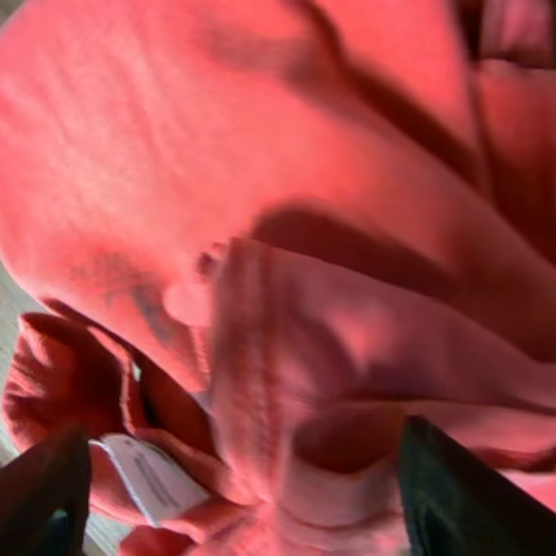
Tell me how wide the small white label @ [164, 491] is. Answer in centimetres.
1.5 cm
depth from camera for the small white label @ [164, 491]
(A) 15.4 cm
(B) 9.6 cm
(A) 15.4 cm
